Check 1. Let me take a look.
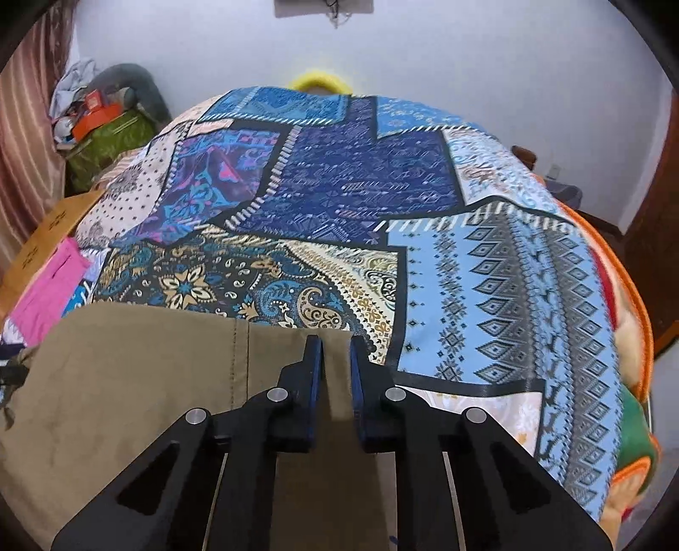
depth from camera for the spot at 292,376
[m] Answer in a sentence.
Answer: Relative to the camera, the spot at 292,376 sits at a depth of 0.089m.
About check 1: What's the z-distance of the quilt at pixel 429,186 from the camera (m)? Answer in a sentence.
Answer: Relative to the camera, the quilt at pixel 429,186 sits at a depth of 0.236m.
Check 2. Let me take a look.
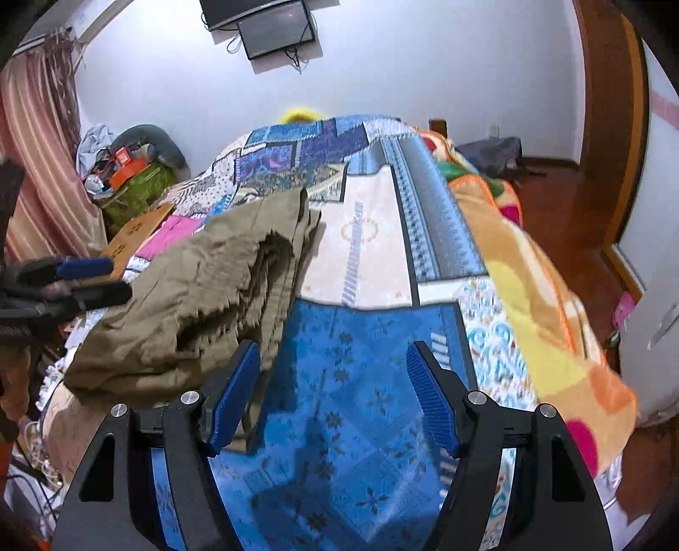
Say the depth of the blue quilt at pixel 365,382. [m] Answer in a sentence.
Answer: The depth at the blue quilt at pixel 365,382 is 0.190m.
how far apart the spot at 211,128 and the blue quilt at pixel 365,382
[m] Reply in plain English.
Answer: Straight-line distance, the spot at 211,128 to the blue quilt at pixel 365,382: 1.807m.
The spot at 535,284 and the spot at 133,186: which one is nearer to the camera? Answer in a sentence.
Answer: Of the spot at 535,284 and the spot at 133,186, the one in front from the camera's view is the spot at 535,284.
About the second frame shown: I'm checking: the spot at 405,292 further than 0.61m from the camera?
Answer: No
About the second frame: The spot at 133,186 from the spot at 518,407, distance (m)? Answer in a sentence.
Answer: The spot at 518,407 lies at a distance from the spot at 133,186 of about 1.840m.
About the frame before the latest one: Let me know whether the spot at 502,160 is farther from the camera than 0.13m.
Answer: Yes
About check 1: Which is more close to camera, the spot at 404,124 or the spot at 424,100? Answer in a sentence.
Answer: Between the spot at 404,124 and the spot at 424,100, the one closer to the camera is the spot at 404,124.
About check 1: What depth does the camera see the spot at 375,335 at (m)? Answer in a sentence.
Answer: The camera sees the spot at 375,335 at a depth of 0.148m.
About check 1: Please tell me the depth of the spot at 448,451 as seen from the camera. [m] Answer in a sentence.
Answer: Measured from the camera, the spot at 448,451 is 0.062m away.
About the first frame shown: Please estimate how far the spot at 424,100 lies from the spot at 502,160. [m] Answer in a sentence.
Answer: The distance from the spot at 424,100 to the spot at 502,160 is 1.006m.
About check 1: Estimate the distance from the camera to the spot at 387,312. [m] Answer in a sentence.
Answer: The spot at 387,312 appears at a camera distance of 0.157m.
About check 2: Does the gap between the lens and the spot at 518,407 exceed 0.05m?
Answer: Yes
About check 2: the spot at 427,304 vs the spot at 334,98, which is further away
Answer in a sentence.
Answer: For the spot at 427,304 versus the spot at 334,98, the deeper object is the spot at 334,98.
